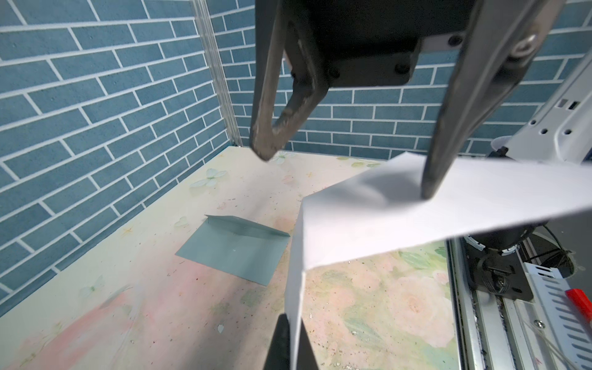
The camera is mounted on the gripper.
Seen from the camera, the table at x=160, y=304 lies at a depth of 360 millimeters.
Width-wise, the envelope at x=233, y=250 comes in at 123 millimeters.
The distance between the lens and the envelope at x=233, y=250 is 430 millimeters.
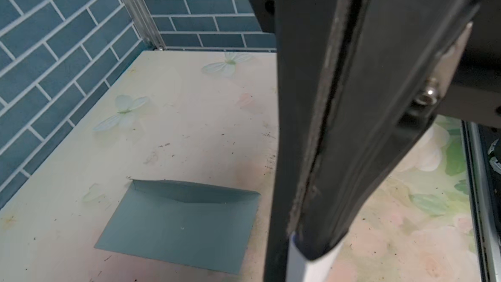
Seen from the camera, the teal envelope at x=179, y=225 lies at a depth of 411 millimeters.
Width-wise, the teal envelope at x=179, y=225 comes in at 115 millimeters.
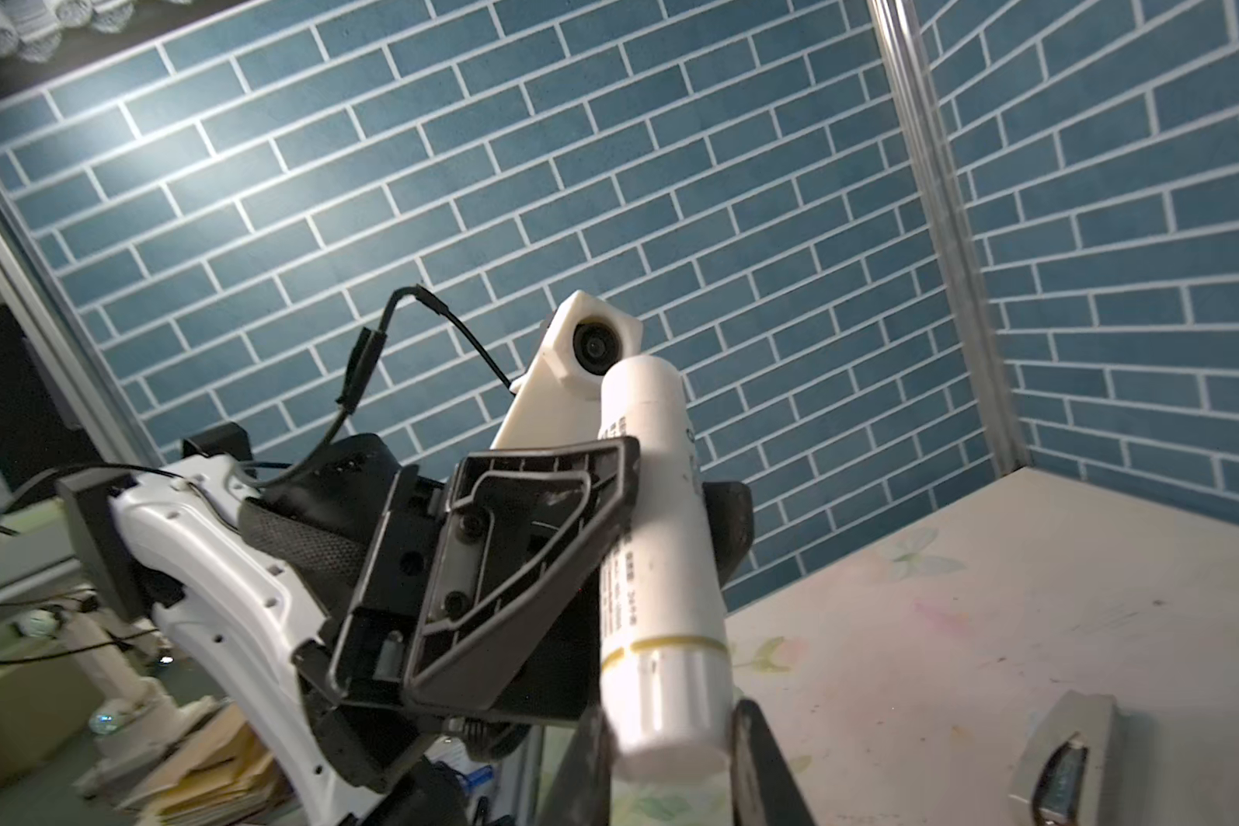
Seen from the camera, the cap at x=665, y=708 lies at a depth of 87 millimeters.
Width-wise, the cap at x=665, y=708 comes in at 21 millimeters.
